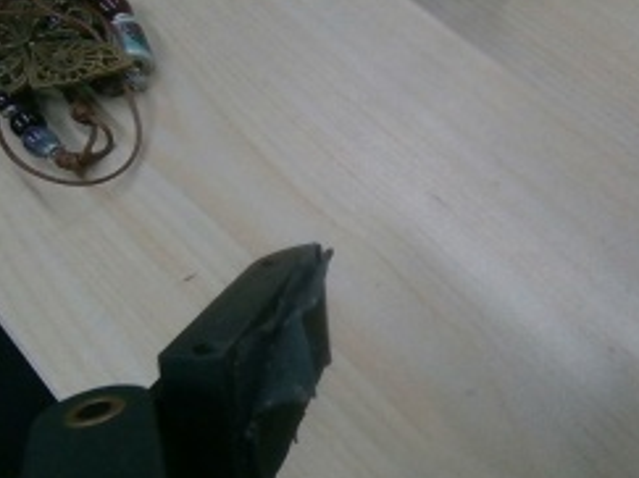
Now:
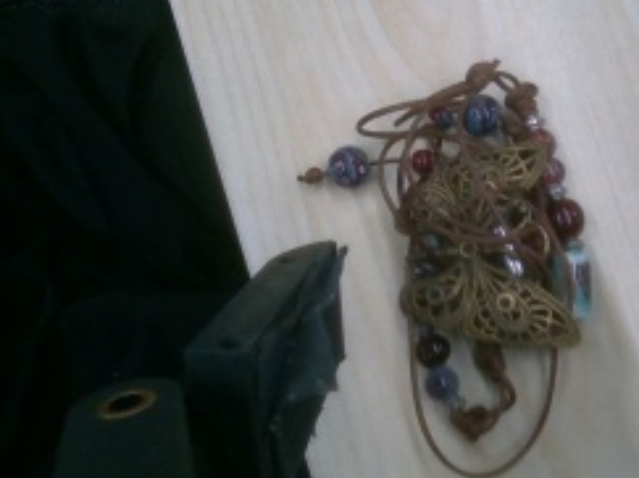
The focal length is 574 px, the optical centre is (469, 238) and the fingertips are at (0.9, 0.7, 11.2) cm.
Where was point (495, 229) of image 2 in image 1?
[42, 18]
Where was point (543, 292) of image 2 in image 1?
[92, 42]
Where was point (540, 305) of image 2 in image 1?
[90, 49]
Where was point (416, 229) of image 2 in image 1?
out of view
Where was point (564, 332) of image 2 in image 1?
[118, 61]
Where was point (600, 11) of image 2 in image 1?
out of view
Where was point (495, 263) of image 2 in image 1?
[49, 40]
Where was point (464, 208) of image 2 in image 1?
[14, 13]
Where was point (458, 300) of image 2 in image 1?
[21, 68]
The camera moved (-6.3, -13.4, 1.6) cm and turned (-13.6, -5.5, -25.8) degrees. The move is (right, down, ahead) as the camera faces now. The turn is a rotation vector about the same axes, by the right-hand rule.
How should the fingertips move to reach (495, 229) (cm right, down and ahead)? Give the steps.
Same point in image 1: (42, 18)
Lens distortion: small
Corrected for the turn = (42, 18) rotated by (13.6, 5.5, 25.8) degrees = (239, -315)
Shift in y = -315 − 229 = -544 px
Pixels from centre = -315 − 238 = -553 px
Depth = (focal length × move down − pixels from centre × move ahead) / shift = (574 × (-13.4) − (-553) × 1.6) / (-544) = (-7691.6 − (-884.8)) / (-544) = -6806.8 / (-544) = 12.5 cm
Right of the camera = (x − centre x) × depth / focal length = (495 − 469) × 12.5 / 574 = 0.6 cm
Down from the camera = (y − centre y) × depth / focal length = (229 − 238) × 12.5 / 574 = -0.2 cm
Offset = (right, down, depth) − fingertips = (0.6, -0.2, 12.5) − (0.9, 0.7, 11.2) = (-0.3, -0.9, 1.3) cm
Between the fingers? maybe
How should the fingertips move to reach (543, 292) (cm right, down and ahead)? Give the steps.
Same point in image 1: (92, 42)
Lens distortion: small
Corrected for the turn = (92, 42) rotated by (13.6, 5.5, 25.8) degrees = (279, -263)
Shift in y = -263 − 292 = -555 px
Pixels from centre = -263 − 238 = -501 px
Depth = (focal length × move down − pixels from centre × move ahead) / shift = (574 × (-13.4) − (-501) × 1.6) / (-555) = (-7691.6 − (-801.6)) / (-555) = -6890 / (-555) = 12.4 cm
Right of the camera = (x − centre x) × depth / focal length = (543 − 469) × 12.4 / 574 = 1.6 cm
Down from the camera = (y − centre y) × depth / focal length = (292 − 238) × 12.4 / 574 = 1.2 cm
Offset = (right, down, depth) − fingertips = (1.6, 1.2, 12.4) − (0.9, 0.7, 11.2) = (0.7, 0.5, 1.2) cm
Between the fingers? maybe
